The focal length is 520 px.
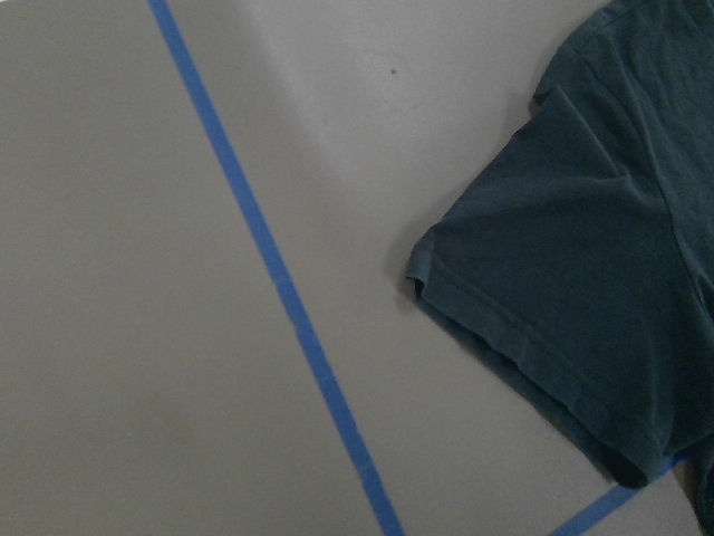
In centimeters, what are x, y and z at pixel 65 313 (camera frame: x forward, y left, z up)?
(25.8, 14.5, -2.1)

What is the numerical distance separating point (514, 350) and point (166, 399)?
0.192m

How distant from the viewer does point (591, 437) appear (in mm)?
298

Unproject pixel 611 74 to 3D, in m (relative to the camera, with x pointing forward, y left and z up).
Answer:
(0.358, -0.176, 0.136)

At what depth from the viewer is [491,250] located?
0.314m

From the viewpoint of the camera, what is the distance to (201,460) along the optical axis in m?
0.253

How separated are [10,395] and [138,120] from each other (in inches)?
6.16

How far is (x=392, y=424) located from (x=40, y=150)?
0.238 m

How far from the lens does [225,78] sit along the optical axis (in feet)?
1.010

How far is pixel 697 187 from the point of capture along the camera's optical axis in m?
0.358

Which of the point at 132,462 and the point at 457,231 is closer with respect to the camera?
the point at 132,462

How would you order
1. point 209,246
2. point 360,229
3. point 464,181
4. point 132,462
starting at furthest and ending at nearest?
point 464,181
point 360,229
point 209,246
point 132,462

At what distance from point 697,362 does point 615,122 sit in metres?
0.165

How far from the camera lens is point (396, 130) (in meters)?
0.323

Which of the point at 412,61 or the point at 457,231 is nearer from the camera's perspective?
the point at 457,231

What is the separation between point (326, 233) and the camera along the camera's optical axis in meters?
0.297

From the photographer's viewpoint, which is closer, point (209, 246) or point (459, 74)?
point (209, 246)

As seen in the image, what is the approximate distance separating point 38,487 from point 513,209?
28.9 centimetres

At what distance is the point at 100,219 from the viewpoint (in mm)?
273

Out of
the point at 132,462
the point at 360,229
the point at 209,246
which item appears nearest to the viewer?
the point at 132,462

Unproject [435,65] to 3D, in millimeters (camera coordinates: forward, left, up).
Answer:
(341, -51, 135)

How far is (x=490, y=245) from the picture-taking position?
314 mm

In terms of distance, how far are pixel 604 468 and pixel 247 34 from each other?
33.2 centimetres
